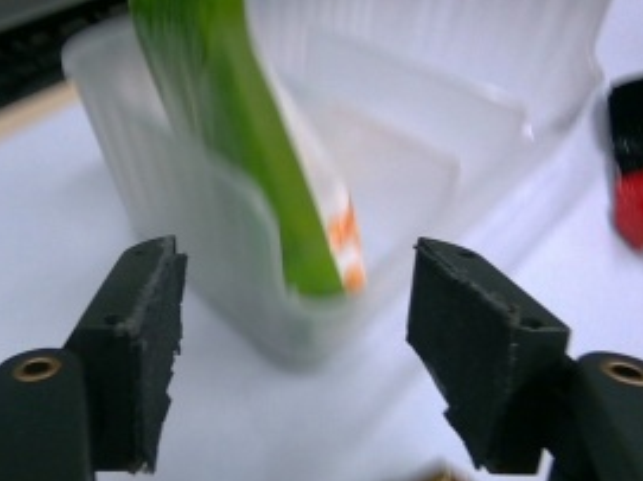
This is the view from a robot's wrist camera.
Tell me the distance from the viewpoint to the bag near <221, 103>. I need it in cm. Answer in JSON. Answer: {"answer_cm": 12.7}
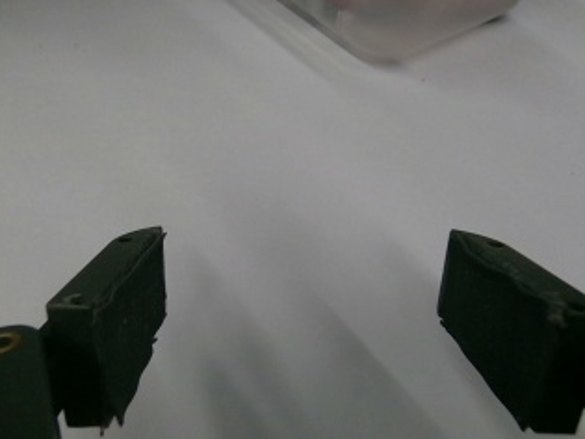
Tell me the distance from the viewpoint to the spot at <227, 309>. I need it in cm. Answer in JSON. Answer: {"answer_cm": 12.9}
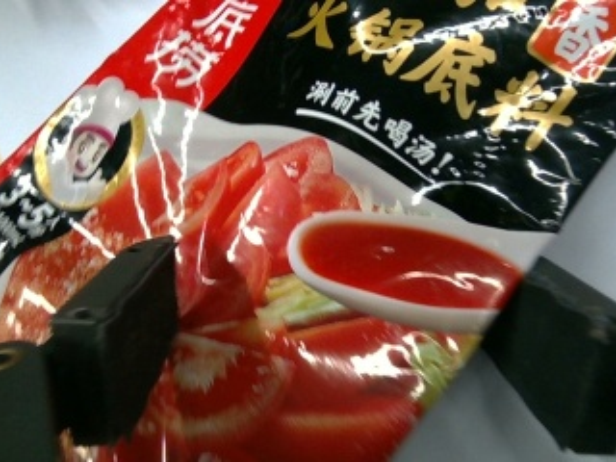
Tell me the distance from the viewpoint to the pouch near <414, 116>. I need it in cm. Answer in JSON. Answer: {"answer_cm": 8.8}
